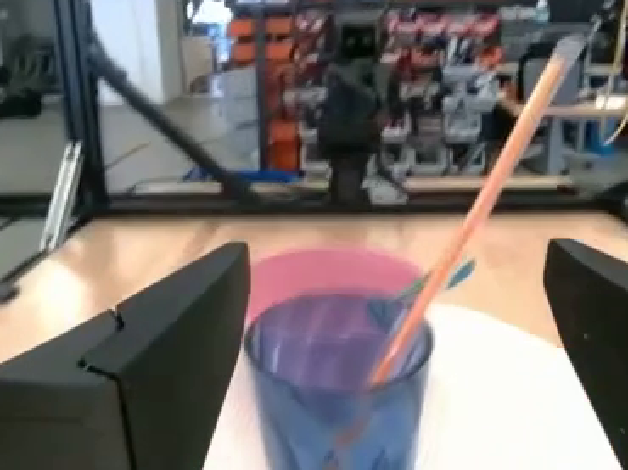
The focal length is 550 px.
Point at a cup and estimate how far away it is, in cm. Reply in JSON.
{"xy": [336, 426], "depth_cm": 22.4}
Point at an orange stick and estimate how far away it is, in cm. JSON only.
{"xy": [567, 51], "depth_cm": 26.2}
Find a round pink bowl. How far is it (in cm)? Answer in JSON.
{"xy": [333, 268], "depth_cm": 46.8}
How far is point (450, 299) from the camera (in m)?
0.53
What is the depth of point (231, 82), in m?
2.98
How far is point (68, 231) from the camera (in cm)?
71.8
